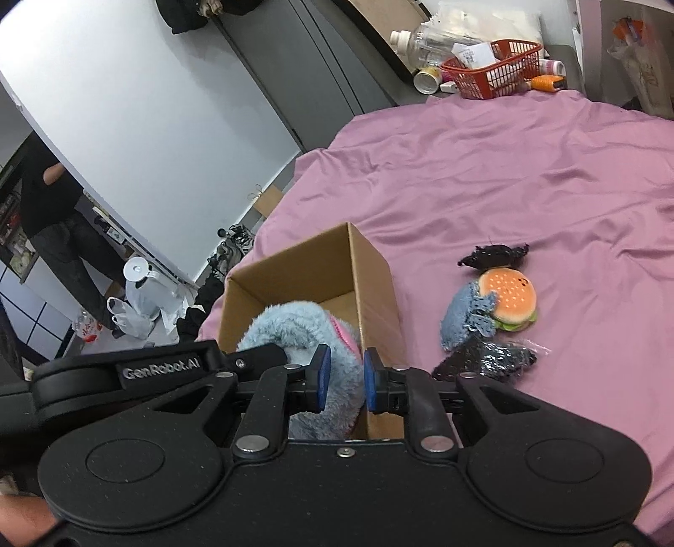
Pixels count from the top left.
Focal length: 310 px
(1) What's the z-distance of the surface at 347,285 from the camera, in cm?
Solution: 34.5 cm
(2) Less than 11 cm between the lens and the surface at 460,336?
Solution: No
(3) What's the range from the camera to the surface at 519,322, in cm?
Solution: 22.1 cm
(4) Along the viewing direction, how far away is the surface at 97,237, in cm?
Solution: 136.6 cm
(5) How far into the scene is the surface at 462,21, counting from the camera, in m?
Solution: 0.591 m
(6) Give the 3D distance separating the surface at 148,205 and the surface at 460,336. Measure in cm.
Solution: 130.1 cm
